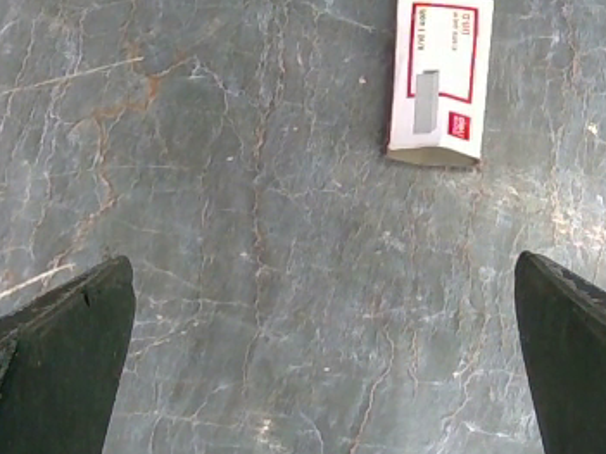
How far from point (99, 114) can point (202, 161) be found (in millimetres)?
48

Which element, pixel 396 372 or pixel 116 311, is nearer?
pixel 116 311

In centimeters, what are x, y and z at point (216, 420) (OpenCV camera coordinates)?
(-3.3, 7.5, 26.8)

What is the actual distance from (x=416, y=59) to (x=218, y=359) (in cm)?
14.1

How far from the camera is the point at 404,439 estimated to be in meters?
0.264

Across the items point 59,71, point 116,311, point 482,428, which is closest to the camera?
point 116,311

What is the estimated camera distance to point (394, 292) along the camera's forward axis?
0.269 m

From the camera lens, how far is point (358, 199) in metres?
0.273

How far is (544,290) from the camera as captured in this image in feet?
0.419

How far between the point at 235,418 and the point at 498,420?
0.333ft

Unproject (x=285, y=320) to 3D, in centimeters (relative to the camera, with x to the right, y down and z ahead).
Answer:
(-0.7, 3.6, 27.0)

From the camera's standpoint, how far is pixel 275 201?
27.5 cm

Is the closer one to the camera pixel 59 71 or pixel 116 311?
pixel 116 311

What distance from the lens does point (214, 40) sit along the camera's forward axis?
28.2 cm

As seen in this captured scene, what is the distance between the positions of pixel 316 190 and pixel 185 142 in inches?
2.27

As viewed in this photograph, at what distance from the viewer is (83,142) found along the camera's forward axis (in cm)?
28.1

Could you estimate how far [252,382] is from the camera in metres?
0.269

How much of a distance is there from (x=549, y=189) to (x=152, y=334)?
169mm

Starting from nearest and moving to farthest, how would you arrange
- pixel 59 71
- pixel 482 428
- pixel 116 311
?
pixel 116 311
pixel 482 428
pixel 59 71

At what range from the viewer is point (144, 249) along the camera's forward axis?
0.276m

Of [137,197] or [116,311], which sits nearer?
[116,311]

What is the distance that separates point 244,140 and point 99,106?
6.3 cm

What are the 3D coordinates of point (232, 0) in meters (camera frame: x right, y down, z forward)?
(-0.030, -0.096, 0.284)
